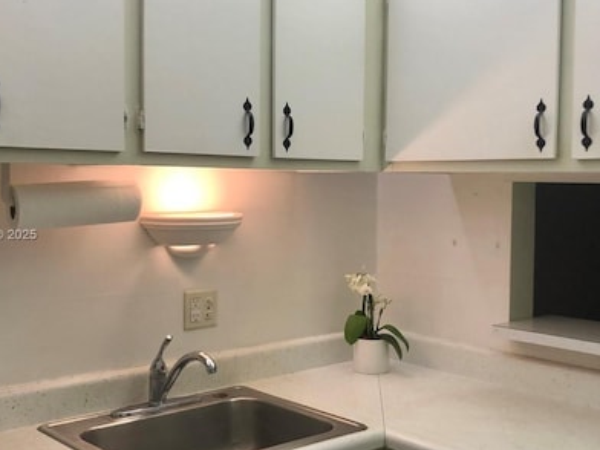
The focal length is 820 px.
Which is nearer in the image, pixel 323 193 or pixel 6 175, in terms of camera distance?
pixel 6 175

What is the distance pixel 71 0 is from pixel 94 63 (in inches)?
5.2

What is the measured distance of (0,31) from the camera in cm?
163

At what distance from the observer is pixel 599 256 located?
7.36 ft

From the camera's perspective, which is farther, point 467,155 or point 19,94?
point 467,155

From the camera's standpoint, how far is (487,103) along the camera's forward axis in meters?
2.04

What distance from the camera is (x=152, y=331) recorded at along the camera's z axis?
87.9 inches

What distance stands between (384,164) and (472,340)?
615 millimetres

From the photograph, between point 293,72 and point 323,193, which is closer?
point 293,72

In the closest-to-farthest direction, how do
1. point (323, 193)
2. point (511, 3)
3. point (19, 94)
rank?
1. point (19, 94)
2. point (511, 3)
3. point (323, 193)

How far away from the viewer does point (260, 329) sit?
247 centimetres

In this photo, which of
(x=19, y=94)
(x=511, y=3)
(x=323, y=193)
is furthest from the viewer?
(x=323, y=193)

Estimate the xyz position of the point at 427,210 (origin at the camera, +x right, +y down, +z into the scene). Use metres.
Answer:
(0.41, -0.05, 2.59)

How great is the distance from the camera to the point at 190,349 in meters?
2.31

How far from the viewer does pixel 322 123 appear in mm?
2171

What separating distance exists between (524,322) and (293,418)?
73cm

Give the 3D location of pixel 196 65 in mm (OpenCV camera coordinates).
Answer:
(-239, -372, 1919)

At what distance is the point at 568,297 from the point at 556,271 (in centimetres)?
8

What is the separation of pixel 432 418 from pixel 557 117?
80cm

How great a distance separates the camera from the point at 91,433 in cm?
197

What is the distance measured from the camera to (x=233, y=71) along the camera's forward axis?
199cm

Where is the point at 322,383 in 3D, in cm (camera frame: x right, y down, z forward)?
(7, 47, 240)

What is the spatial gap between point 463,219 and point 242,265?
2.24ft
